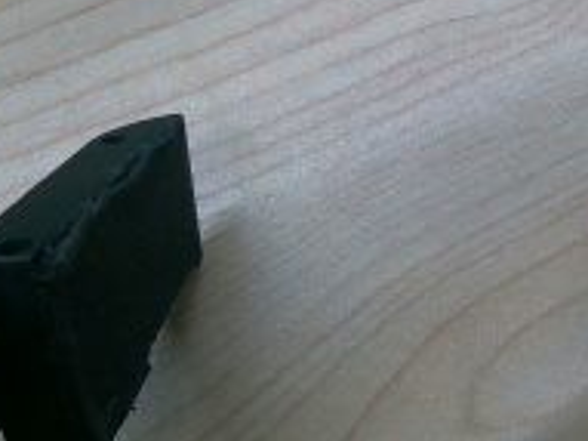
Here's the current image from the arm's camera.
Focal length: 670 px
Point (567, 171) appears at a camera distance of 0.102 m.
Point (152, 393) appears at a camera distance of 0.101 m.
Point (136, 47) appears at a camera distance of 0.122 m.
